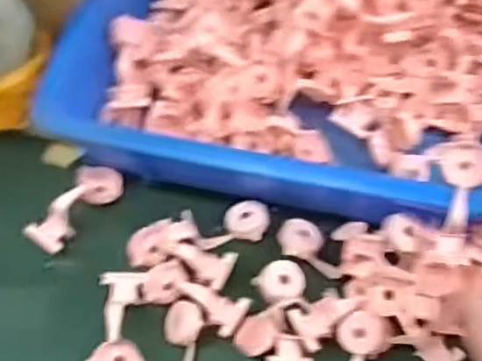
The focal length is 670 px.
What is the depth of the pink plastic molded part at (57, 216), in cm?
49.2
